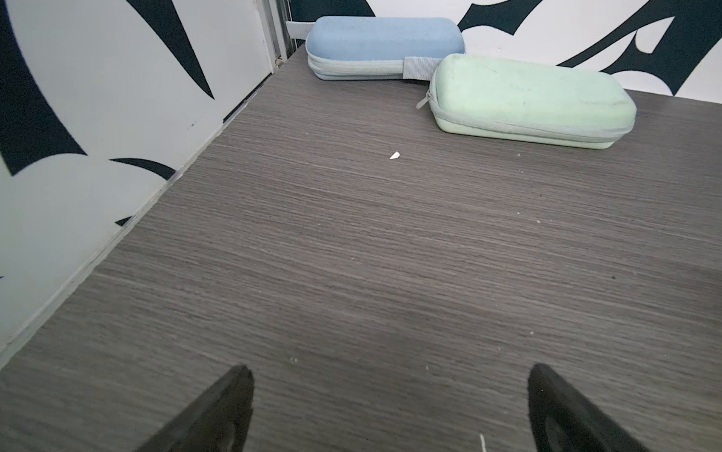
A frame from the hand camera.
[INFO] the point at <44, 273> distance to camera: 23 centimetres
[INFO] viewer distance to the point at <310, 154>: 26 centimetres
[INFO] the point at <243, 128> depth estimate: 29 centimetres
